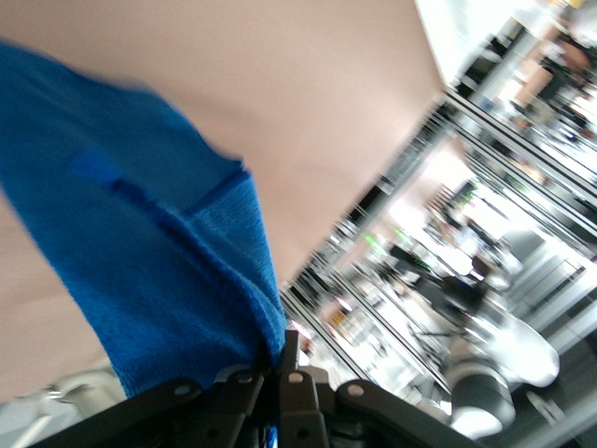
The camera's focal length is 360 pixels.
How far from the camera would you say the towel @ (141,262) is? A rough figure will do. Roughly 6 inches.
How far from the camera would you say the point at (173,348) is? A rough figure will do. Roughly 5 inches.
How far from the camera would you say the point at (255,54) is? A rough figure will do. Roughly 24 inches.
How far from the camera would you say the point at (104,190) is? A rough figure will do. Roughly 8 inches.
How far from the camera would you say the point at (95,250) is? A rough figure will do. Roughly 6 inches.
